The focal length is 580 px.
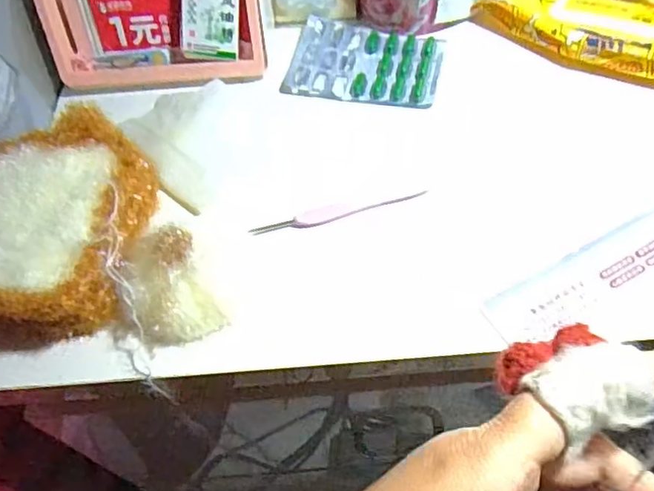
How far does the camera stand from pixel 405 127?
0.443 m

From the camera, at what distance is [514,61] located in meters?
0.465

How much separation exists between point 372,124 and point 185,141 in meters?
0.139

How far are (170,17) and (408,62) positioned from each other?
0.189m

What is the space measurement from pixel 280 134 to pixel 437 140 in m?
0.118

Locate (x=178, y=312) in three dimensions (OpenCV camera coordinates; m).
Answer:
(-0.085, 0.039, 0.339)

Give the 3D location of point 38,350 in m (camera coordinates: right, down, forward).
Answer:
(-0.173, 0.064, 0.362)

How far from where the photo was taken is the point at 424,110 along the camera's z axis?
44.9cm

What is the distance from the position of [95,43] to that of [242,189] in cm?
18.4

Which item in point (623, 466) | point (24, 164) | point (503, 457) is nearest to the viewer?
point (503, 457)

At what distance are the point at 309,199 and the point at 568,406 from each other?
0.900 ft

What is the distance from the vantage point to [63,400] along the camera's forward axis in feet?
1.821

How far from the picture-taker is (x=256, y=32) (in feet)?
1.520

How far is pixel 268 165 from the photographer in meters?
0.435

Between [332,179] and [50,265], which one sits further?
[332,179]

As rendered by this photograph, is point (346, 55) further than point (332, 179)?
Yes

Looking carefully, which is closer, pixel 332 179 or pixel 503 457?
pixel 503 457

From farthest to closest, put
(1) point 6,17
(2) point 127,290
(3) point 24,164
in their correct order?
(1) point 6,17 → (3) point 24,164 → (2) point 127,290

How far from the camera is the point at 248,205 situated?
42.0cm

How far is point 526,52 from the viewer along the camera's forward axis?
46.8cm

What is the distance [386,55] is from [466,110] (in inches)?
3.56

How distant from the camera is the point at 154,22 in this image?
479mm

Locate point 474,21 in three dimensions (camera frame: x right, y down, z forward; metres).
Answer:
(0.126, -0.189, 0.501)
